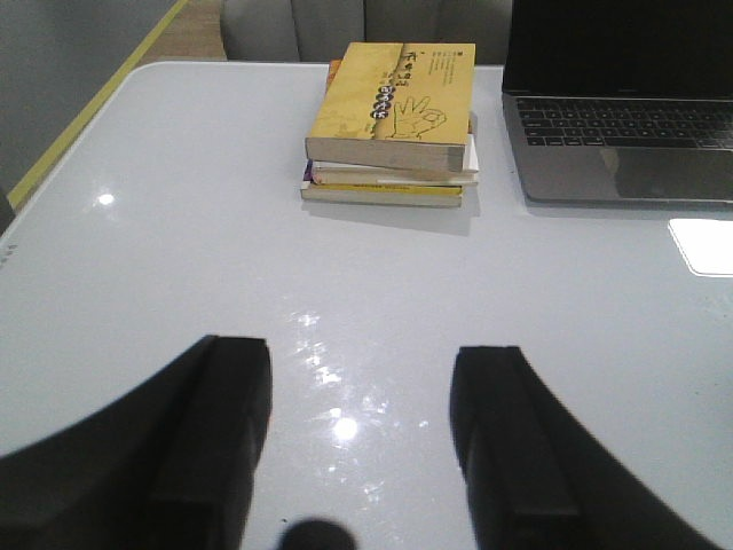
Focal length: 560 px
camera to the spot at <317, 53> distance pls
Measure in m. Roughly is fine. 0.99m
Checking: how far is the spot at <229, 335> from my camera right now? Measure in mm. 413mm
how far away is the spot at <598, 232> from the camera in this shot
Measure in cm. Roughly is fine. 50cm
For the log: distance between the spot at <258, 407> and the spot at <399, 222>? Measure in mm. 421mm
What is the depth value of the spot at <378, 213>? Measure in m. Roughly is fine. 0.53m
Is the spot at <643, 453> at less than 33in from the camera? yep
